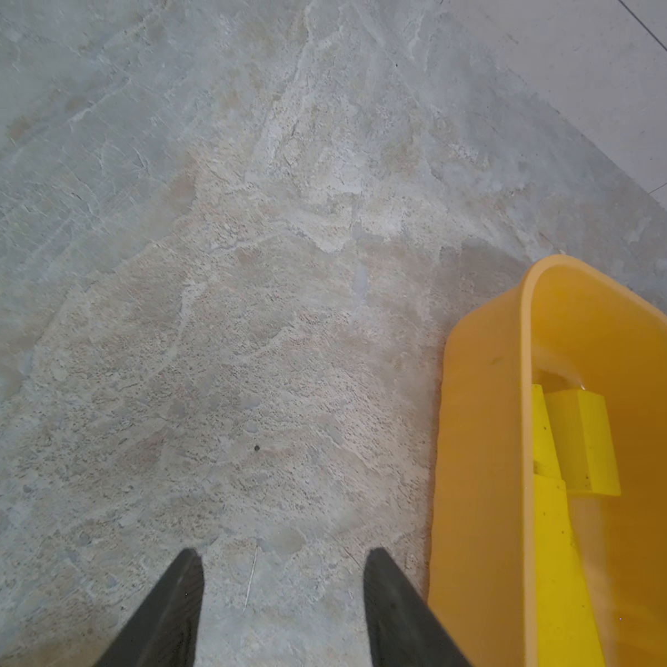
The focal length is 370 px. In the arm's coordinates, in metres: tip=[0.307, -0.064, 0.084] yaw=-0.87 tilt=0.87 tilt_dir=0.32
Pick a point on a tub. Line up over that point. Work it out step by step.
Tub: pixel (481, 461)
Spot straight below the gripper: (218, 529)
Offset right in the image ~ 0.114 m
Offset up in the image ~ 0.025 m
Image right, in the arm's axes = (cos(yaw), sin(yaw)) = (cos(-0.87), sin(-0.87)) = (0.645, -0.764)
Image up, in the arm's axes = (-sin(yaw), cos(yaw)) = (0.764, 0.645)
Move = offset right * image right + offset up * image up = 0.114 * (0.645, -0.764) + 0.025 * (0.764, 0.645) = (0.093, -0.071) m
Target = tip + move = (0.307, -0.064) + (0.093, -0.071) = (0.400, -0.135) m
Length of the move = sqrt(0.093**2 + (-0.071)**2) = 0.117 m
Already lined up (within 0.02 m)? 0.117 >= 0.02, so no
